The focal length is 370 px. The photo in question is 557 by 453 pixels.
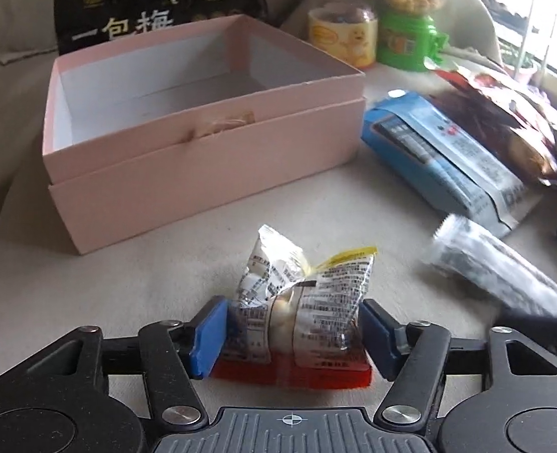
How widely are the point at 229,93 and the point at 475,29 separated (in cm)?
39.9

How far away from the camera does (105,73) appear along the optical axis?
0.31 m

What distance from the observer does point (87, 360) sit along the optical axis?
7.7cm

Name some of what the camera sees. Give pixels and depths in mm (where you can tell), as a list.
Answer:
- cream cloth (130, 286): 184 mm
- small clear-wrapped snack packet (305, 291)
- pink box (200, 127): 188 mm

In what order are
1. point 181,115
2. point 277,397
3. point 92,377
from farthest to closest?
1. point 181,115
2. point 277,397
3. point 92,377

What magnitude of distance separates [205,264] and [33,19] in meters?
0.97

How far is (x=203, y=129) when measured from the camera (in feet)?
0.62

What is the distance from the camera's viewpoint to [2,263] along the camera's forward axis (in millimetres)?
190

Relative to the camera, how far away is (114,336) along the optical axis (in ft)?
0.53

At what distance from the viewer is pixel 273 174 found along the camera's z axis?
0.760 ft

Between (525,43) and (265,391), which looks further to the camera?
(525,43)

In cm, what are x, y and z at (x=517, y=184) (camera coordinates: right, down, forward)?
(17.6, -3.0, 23.4)

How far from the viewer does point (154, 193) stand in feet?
0.66

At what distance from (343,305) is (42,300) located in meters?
0.16

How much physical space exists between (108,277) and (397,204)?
18.0cm

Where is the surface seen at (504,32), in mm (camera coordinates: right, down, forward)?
(1504, -1290, 1914)

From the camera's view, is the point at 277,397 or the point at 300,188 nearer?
the point at 277,397

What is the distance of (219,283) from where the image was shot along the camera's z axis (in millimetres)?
187
